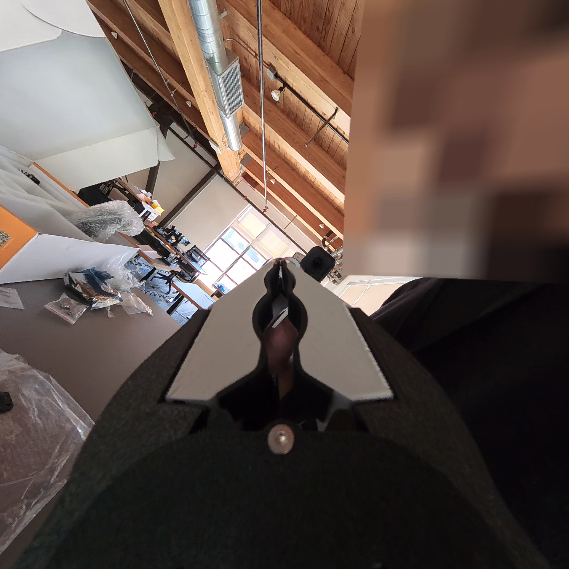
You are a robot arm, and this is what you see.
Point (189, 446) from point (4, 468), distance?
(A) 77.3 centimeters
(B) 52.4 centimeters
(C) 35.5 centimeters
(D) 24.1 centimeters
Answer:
(D)
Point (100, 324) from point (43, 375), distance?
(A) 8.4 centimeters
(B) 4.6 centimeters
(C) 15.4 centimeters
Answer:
(C)
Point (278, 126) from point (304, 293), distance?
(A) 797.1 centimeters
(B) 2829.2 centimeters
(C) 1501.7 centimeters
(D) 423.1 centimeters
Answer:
(D)
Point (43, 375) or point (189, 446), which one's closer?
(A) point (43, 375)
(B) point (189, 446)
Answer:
(B)
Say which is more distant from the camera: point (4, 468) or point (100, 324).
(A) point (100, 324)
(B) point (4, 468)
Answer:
(A)
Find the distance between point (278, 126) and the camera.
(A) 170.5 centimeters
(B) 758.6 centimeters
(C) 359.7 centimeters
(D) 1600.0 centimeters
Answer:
(C)
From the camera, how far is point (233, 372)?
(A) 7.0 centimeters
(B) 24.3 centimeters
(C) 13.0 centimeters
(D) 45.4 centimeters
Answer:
(A)
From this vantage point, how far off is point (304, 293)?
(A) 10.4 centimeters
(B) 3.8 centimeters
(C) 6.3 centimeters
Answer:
(A)
